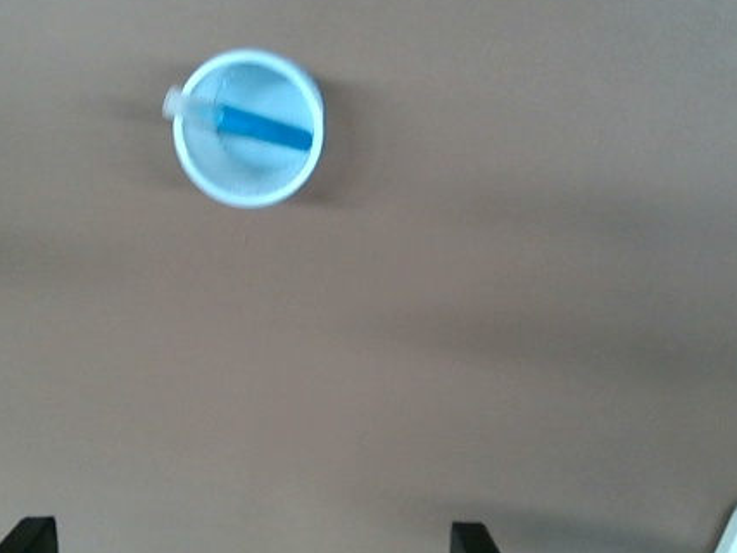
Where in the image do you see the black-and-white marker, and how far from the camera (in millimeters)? No black-and-white marker in view, so I can't say.
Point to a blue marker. (261,128)
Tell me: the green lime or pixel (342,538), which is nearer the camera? This image doesn't seem to have a green lime in it.
